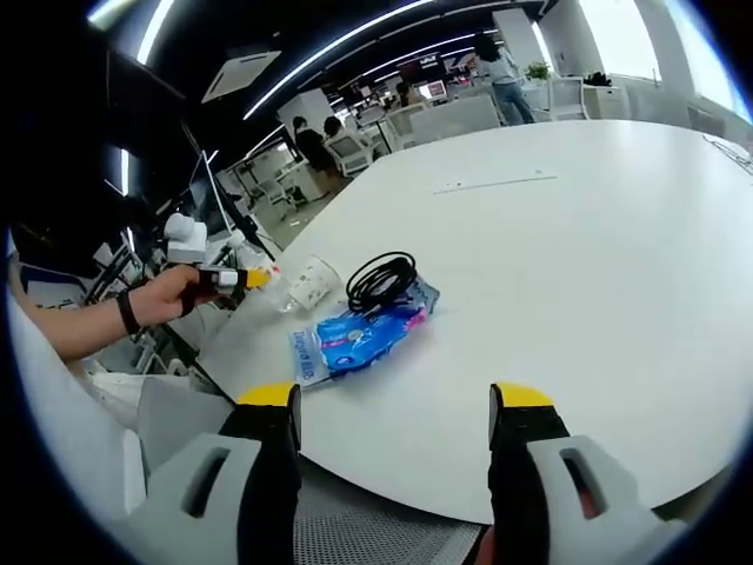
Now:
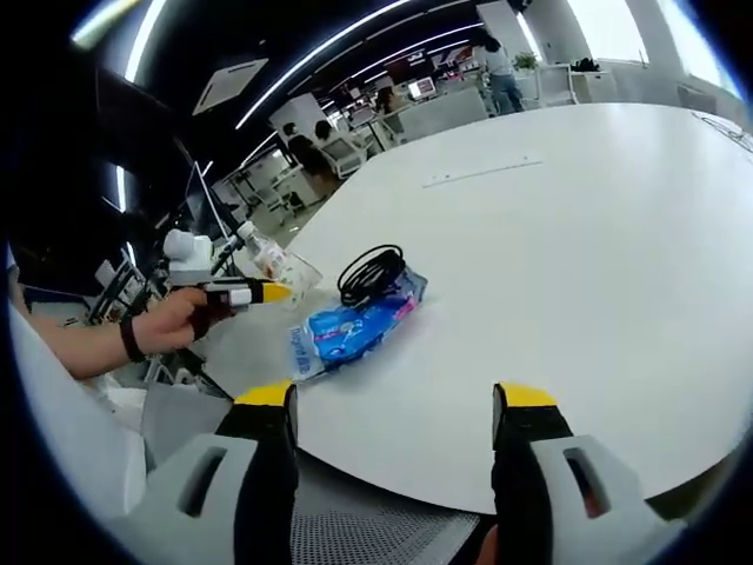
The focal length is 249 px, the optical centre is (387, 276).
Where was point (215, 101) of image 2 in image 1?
[225, 91]
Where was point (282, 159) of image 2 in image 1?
[287, 153]
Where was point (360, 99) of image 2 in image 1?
[370, 98]
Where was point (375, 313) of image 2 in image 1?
[385, 323]
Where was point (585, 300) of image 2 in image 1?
[592, 322]
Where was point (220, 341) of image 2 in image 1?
[217, 336]
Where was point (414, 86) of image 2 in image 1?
[425, 89]
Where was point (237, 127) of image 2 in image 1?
[244, 118]
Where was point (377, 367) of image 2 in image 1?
[383, 377]
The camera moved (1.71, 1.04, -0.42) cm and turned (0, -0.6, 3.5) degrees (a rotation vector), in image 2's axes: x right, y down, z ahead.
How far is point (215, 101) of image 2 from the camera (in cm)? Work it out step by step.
In image 1: (225, 91)
Lens distortion: too large to triangulate
Depth by eye ~ 222.0 cm
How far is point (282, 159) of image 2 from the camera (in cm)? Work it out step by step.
In image 1: (287, 153)
Lens distortion: too large to triangulate
Depth by eye ~ 462.4 cm
